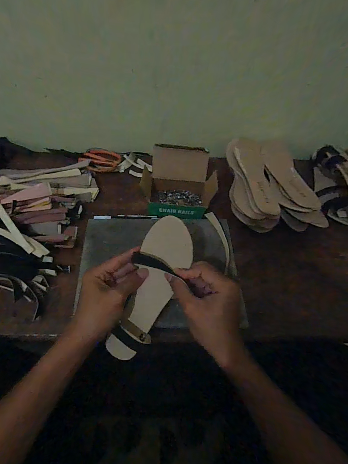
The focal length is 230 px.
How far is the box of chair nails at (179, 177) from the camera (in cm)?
50.1
